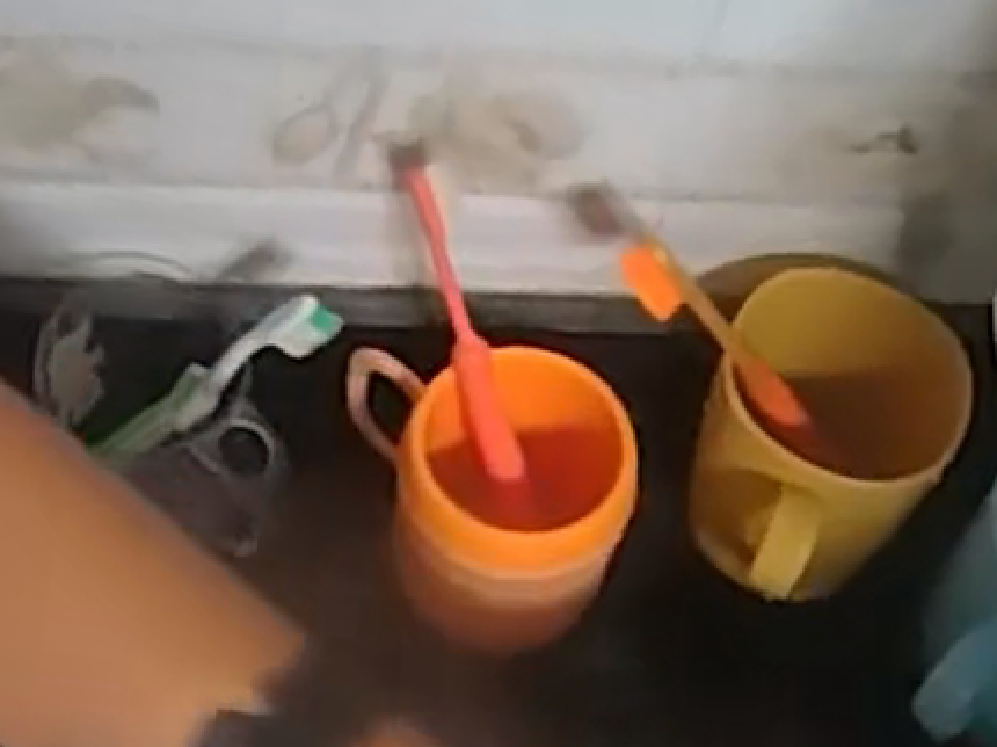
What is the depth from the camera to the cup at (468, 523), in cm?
58.2
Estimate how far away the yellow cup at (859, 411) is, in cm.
58.9
